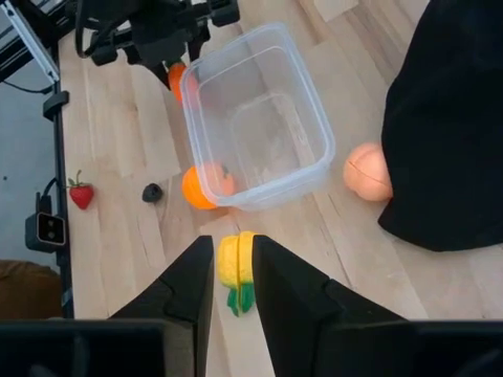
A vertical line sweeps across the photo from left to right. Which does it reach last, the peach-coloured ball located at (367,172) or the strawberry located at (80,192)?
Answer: the peach-coloured ball
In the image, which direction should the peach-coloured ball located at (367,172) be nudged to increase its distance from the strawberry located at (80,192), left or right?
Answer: right
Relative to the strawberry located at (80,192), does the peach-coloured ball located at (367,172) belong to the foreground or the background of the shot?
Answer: the foreground
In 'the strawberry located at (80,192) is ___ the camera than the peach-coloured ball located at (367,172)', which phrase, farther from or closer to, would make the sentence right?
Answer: farther from
